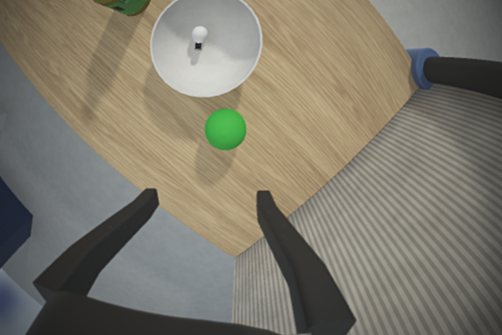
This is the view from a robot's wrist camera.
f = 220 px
For the fingertips to be even with the bowl located at (219,49), the arm must advance 24.3 centimeters.
Relative to my fingers, the bulb located at (199,37) is on my left.
For a straight-on approach to the spot at pixel (443,209), shift the end effector 26.8 centimeters right and 4.7 centimeters down.
From the fingertips, the distance to the ball located at (225,129) comes to 18.5 centimeters.
The forward offset of the spot at pixel (443,209) from the gripper's fingertips along the approach axis is 3.2 centimeters.
Moving straight along its axis, the tool tip reaches the level of the bulb located at (199,37) after 22.0 centimeters.
To line the gripper up with the spot at pixel (277,90), it needs to move 8.1 centimeters right.
Measured from the fingertips in the gripper frame, the spot at pixel (84,121) lies 30.0 centimeters left, 2.1 centimeters up and 25.0 centimeters forward.
